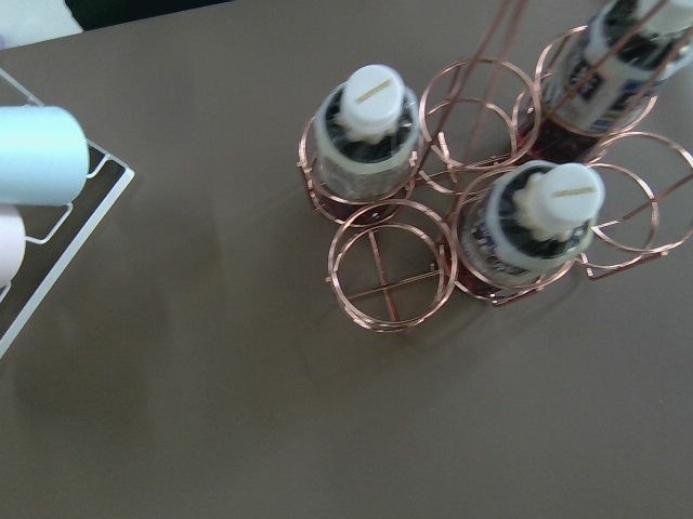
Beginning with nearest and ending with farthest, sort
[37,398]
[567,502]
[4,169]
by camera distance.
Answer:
[4,169] → [567,502] → [37,398]

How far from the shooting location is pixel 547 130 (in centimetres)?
37.8

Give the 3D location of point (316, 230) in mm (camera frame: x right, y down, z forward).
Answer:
(-28, -29, 465)

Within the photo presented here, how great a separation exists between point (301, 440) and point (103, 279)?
0.232m

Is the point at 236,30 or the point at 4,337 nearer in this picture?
the point at 4,337

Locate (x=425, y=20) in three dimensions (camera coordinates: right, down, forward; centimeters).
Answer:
(7.8, -24.3, 50.5)

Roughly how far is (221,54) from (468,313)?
0.350 metres

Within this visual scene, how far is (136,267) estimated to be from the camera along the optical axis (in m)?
0.464

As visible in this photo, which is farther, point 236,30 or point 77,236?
point 236,30

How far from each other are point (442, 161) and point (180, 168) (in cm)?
24.9

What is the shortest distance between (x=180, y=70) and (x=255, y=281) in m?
0.230

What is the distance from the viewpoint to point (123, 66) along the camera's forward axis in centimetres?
50.6

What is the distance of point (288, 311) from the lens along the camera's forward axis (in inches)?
17.75

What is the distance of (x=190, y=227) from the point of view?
470 millimetres

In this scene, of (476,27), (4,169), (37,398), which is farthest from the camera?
(476,27)

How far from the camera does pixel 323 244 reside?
46.2 cm

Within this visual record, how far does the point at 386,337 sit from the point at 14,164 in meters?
0.309

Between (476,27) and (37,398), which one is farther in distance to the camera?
(476,27)

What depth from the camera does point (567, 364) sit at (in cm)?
43.3

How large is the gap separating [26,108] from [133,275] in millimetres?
163

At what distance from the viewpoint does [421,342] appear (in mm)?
441

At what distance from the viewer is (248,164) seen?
480 mm

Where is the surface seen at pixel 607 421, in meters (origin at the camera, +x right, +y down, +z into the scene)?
(0.219, 0.133, 0.422)
